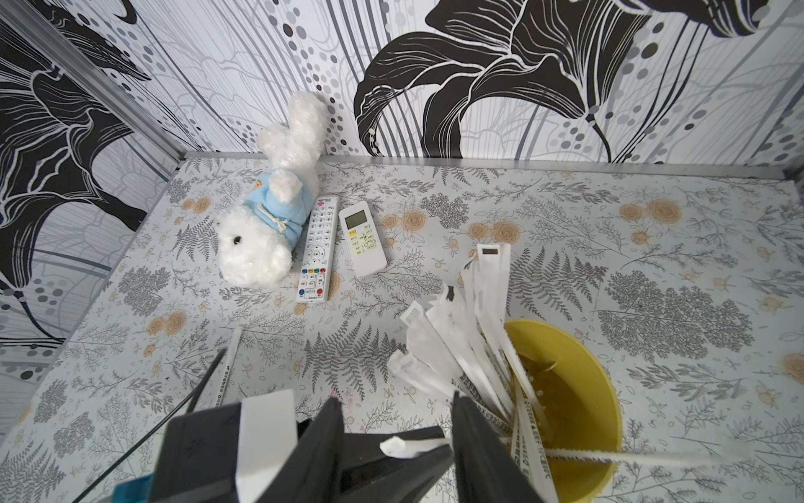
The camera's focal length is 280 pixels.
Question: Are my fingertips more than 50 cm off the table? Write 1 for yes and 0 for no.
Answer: 0

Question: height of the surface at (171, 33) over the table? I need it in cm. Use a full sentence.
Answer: The surface at (171, 33) is 22.2 cm above the table.

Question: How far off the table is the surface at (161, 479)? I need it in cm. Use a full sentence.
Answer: Measured up from the table, the surface at (161, 479) is at 30.1 cm.

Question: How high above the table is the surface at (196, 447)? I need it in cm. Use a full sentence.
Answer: Relative to the table, the height of the surface at (196, 447) is 29.6 cm.

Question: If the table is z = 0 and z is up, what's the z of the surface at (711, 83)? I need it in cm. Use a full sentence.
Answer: Measured up from the table, the surface at (711, 83) is at 10.4 cm.

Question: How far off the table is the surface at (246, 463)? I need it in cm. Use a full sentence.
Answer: The surface at (246, 463) is 29.2 cm above the table.

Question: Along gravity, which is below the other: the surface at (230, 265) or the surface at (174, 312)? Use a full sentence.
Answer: The one that's lower is the surface at (174, 312).

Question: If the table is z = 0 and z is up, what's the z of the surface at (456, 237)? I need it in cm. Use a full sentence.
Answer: The surface at (456, 237) is 0.0 cm above the table.

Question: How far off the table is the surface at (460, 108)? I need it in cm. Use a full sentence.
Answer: Relative to the table, the height of the surface at (460, 108) is 7.8 cm.

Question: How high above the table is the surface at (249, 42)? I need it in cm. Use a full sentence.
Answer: Relative to the table, the height of the surface at (249, 42) is 19.6 cm.

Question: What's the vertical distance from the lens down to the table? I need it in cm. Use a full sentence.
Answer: The lens's height over the table is 39.6 cm.

